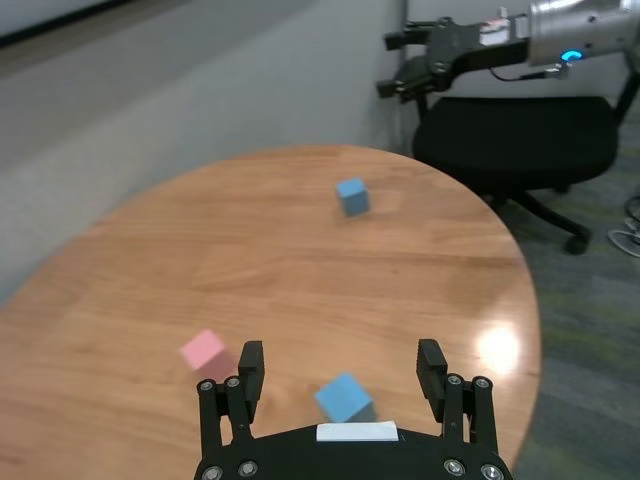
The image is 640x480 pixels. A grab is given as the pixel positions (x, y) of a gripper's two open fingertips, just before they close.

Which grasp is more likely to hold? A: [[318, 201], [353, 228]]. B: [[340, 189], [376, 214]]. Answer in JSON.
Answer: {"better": "B", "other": "slips"}

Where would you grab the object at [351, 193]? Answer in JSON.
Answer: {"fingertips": [[332, 209], [373, 196]]}

